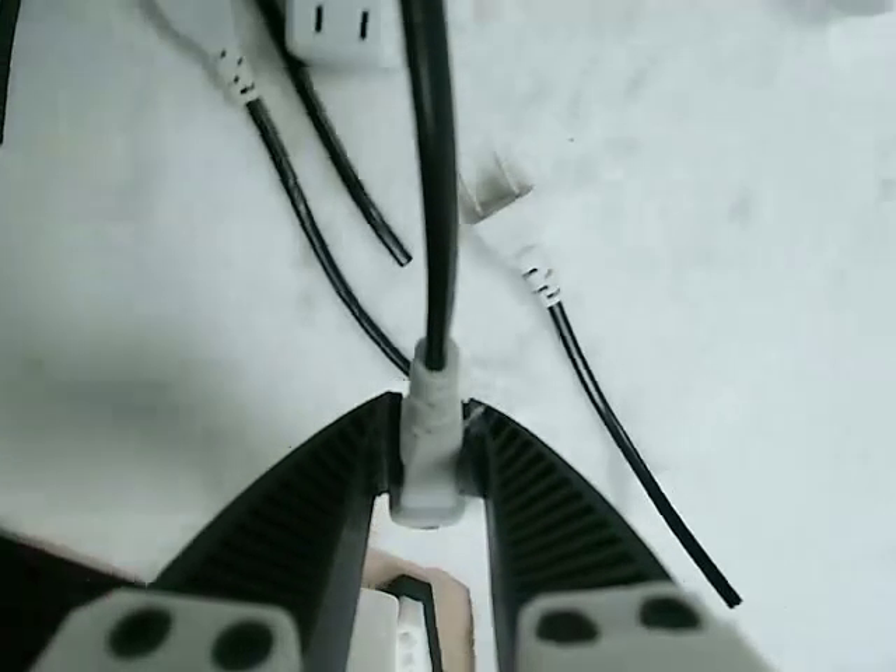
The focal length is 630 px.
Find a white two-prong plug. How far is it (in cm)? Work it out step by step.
Position in the image: (427, 475)
Endpoints: (401, 431), (462, 437)
Size in pixels = √((462 − 401)² + (437 − 431)²) = 61 px
Physical size ≈ 1.2 cm
Distance from the camera = focal length × physical size / size in pixels = 630 × 1.2 / 61 = 12.4 cm
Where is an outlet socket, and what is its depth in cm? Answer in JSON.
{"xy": [338, 28], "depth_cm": 17.1}
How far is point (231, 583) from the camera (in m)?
0.08
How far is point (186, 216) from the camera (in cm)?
20.7
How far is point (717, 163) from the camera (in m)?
0.20
